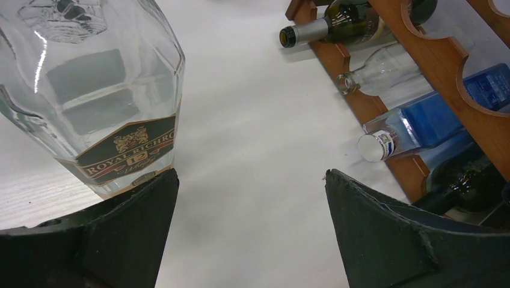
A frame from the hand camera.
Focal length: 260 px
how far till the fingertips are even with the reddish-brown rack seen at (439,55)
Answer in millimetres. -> 157mm.
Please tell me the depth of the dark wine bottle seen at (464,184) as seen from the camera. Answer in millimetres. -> 317mm.
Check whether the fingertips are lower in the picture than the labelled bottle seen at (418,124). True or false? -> True.
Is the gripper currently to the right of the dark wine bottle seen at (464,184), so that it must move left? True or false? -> False.
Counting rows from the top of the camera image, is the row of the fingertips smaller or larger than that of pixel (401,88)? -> Larger.
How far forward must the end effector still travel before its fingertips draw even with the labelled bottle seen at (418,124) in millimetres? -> 118mm.
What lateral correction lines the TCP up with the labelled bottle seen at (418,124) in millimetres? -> Right: 186mm.
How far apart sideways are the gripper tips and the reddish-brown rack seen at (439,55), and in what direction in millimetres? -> Right: 193mm.
